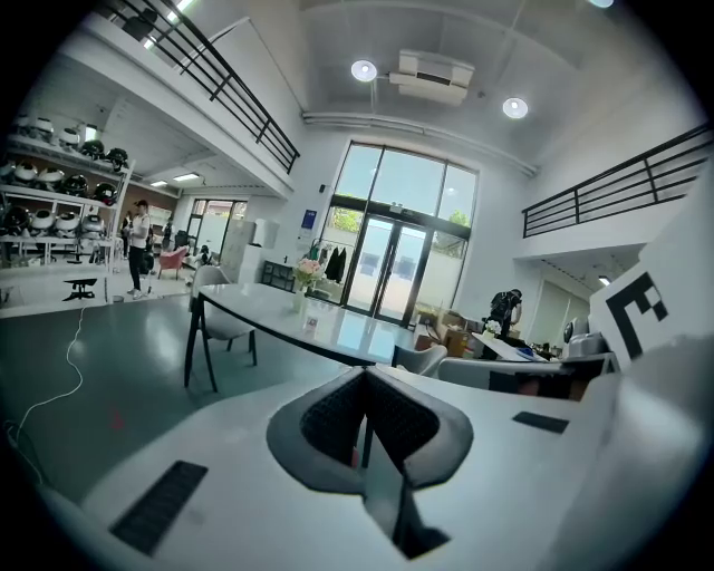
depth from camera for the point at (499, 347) 1.19 m.
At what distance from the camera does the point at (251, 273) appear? 3.42 m.
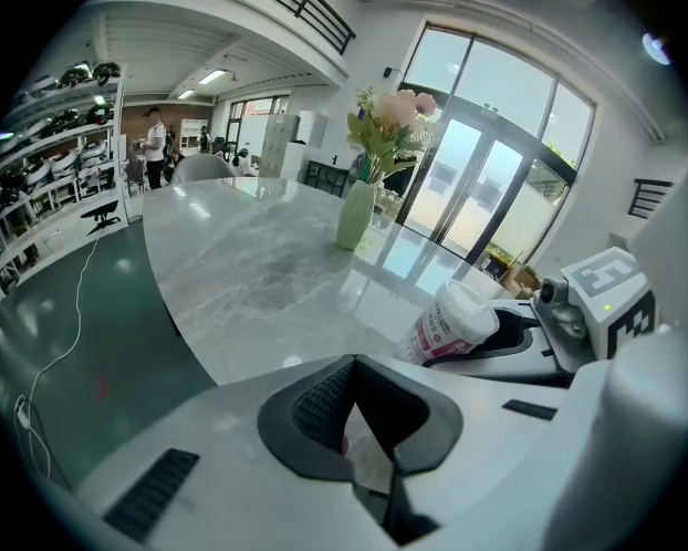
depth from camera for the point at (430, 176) 2.50 m.
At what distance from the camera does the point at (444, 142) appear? 2.13 m.
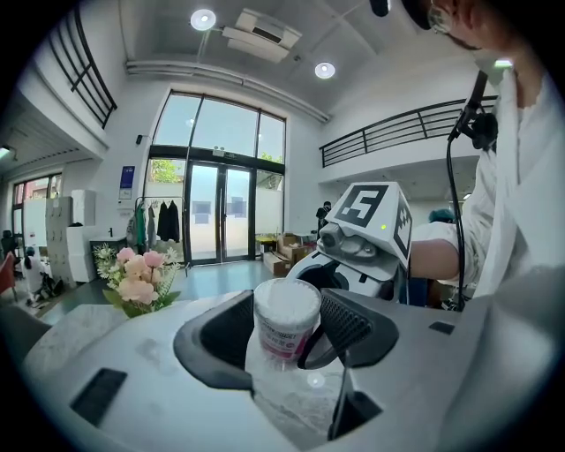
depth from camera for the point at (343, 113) 3.32 m.
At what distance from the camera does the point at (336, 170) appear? 3.63 m.
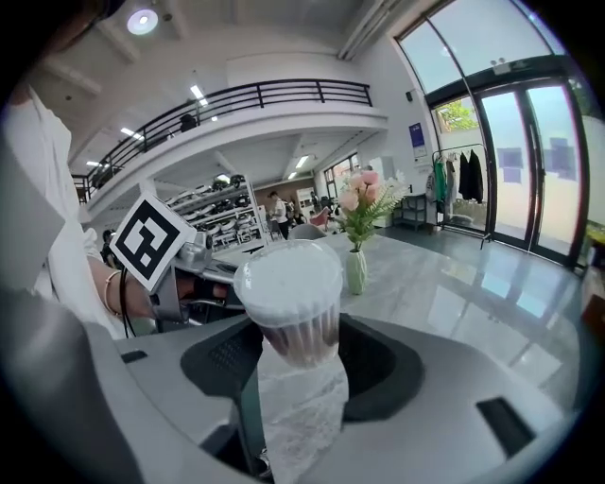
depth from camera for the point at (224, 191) 2.30 m.
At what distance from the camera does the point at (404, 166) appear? 2.46 m.
